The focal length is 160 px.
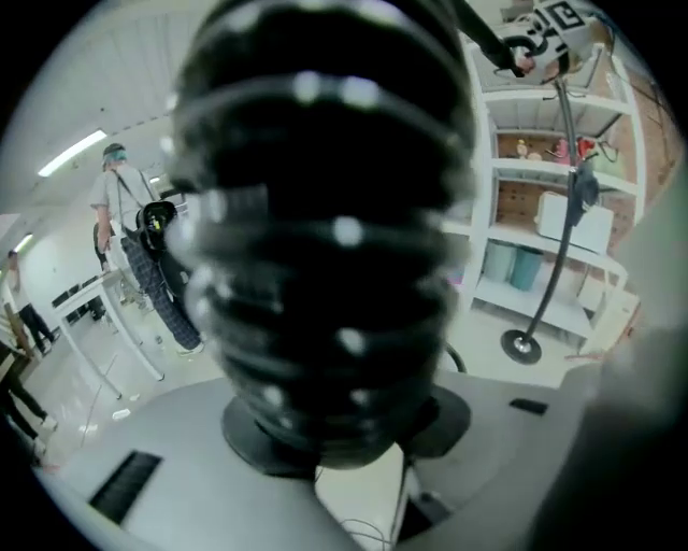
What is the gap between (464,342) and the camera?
82.6cm

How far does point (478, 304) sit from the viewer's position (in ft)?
3.685

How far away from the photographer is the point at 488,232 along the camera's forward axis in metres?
0.819

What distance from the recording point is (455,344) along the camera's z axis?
2.726 feet

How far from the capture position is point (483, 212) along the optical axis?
80.2 centimetres

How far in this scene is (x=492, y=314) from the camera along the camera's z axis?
3.218 feet
